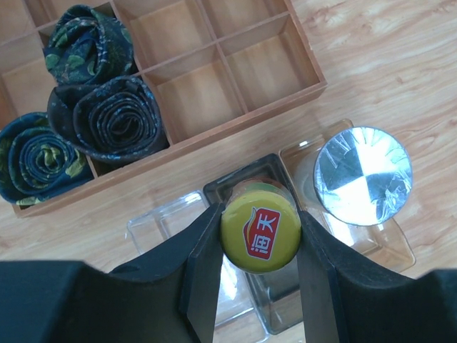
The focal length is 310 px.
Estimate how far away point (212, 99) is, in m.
0.36
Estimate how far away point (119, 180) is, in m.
0.34
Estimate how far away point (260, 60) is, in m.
0.36
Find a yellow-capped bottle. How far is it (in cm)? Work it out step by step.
Location: (259, 221)
Edge pixels: (221, 225), (300, 225)
Size in pixels = 300 - 221 = 79 px
Real size ≈ 3.1 cm
Distance from the camera = focal length × real size / size in pixels = 310 × 3.1 / 79 = 12.2 cm
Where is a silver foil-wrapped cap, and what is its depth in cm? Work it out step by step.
Location: (362, 175)
Edge pixels: (328, 141), (397, 211)
Size in pixels = √((397 - 328)² + (211 - 141)²) = 98 px
Real size ≈ 6.7 cm
Distance from the camera = focal length × real size / size in pixels = 310 × 6.7 / 98 = 21.2 cm
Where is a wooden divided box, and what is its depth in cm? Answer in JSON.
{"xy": [208, 69], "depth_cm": 36.3}
